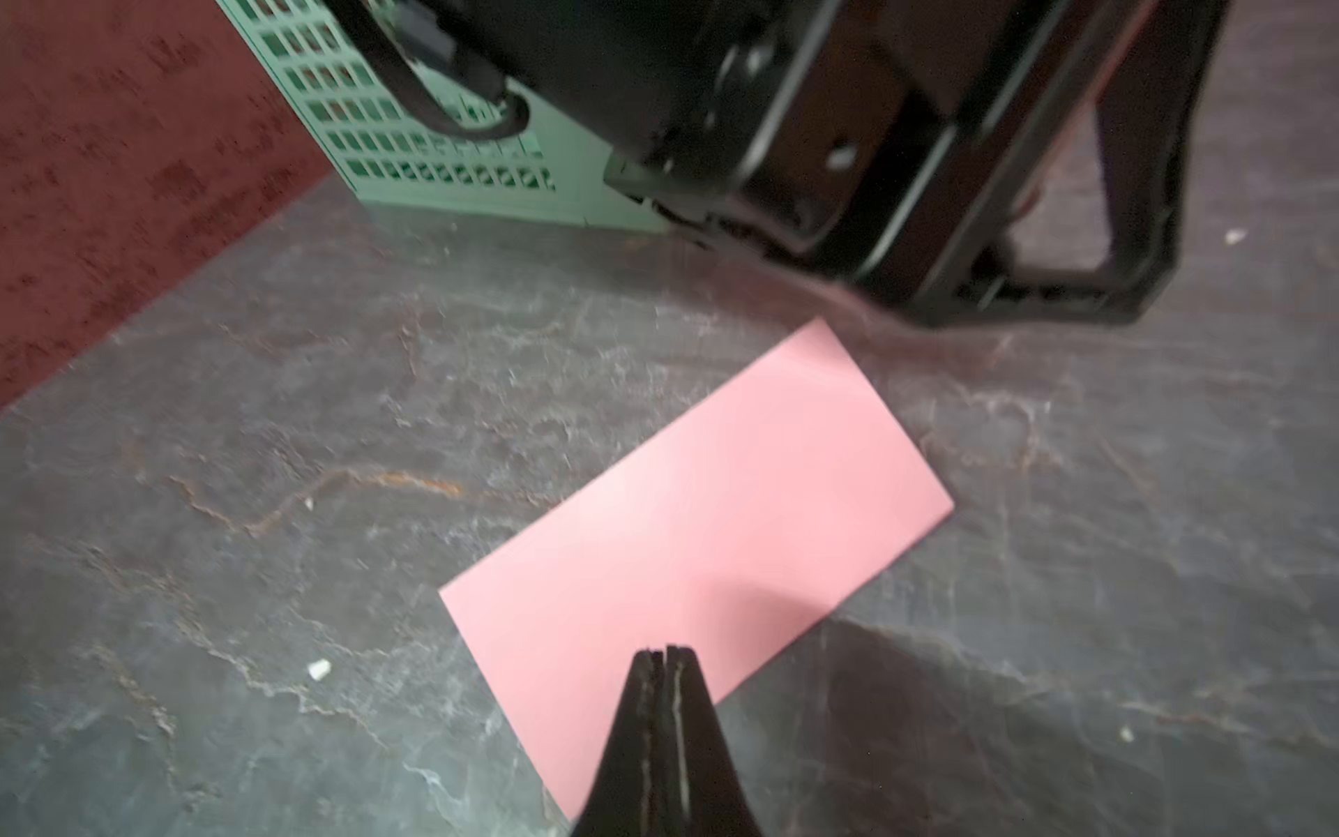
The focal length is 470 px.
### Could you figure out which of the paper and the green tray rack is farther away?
the green tray rack

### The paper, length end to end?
148 mm

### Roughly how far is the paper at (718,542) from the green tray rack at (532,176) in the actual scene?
258 mm

